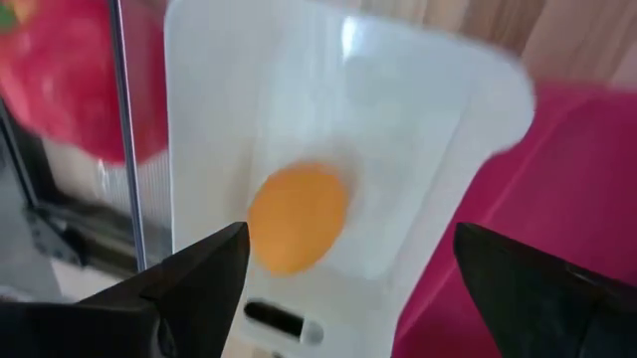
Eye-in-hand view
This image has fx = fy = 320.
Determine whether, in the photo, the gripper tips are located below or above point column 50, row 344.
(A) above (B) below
A

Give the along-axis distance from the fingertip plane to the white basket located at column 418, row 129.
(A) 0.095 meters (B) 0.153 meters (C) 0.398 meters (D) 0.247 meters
A

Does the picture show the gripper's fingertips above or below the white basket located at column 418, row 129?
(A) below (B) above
A

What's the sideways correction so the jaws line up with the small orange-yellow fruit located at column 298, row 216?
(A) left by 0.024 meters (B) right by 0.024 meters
A

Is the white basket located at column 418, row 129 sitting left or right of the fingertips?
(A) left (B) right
B

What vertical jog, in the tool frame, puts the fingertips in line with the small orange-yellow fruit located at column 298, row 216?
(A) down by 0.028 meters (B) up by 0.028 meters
A

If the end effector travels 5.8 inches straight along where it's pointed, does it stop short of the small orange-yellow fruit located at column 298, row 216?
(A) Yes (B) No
B

